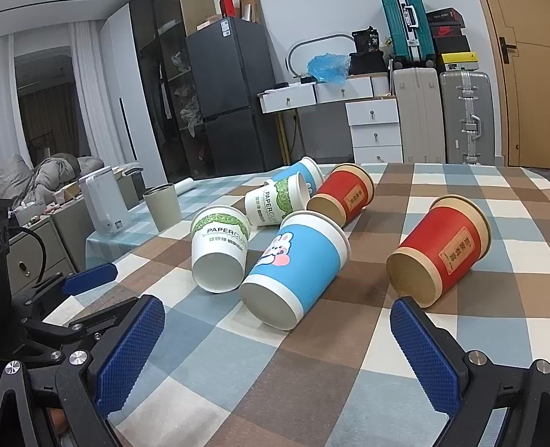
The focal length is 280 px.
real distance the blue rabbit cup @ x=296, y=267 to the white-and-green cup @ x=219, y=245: 9.3cm
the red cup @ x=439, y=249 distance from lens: 18.3cm
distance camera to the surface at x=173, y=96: 251.9cm
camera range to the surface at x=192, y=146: 269.1cm
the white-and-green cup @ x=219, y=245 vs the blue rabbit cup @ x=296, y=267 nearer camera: the blue rabbit cup
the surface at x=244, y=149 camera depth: 226.6cm
